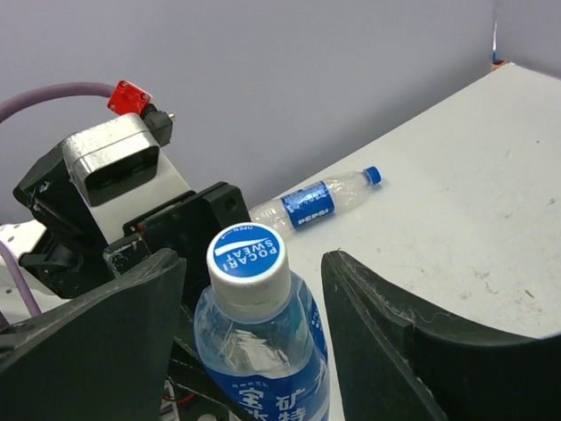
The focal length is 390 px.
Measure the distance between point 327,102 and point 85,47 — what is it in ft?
1.381

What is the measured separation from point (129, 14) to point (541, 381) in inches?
24.09

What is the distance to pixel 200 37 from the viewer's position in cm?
57.9

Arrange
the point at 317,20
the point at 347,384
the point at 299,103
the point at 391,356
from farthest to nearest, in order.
the point at 299,103, the point at 317,20, the point at 347,384, the point at 391,356

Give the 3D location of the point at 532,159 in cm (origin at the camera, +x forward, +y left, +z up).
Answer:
(61.2, -38.8, 7.9)

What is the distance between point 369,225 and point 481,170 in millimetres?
196

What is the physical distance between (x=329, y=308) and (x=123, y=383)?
7.2cm

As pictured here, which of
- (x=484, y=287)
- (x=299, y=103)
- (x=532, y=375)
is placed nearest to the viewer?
(x=532, y=375)

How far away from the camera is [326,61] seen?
68.9cm

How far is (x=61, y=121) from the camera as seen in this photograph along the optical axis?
22.18 inches

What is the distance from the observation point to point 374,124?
812 millimetres

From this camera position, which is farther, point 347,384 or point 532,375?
point 347,384

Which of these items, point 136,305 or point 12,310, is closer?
point 136,305

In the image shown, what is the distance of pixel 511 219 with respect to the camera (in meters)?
0.554

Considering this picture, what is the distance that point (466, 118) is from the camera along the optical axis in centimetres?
72.5

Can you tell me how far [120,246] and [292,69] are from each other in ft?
1.798

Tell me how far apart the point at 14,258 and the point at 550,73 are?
0.889 meters

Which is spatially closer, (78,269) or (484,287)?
(78,269)

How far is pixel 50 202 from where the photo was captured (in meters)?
0.243

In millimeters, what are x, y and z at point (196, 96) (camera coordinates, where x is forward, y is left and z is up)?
(629, 138, 187)

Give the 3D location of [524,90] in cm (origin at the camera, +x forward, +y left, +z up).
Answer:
(72.3, -44.4, 21.9)

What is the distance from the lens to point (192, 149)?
2.223 ft

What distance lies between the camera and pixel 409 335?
70mm
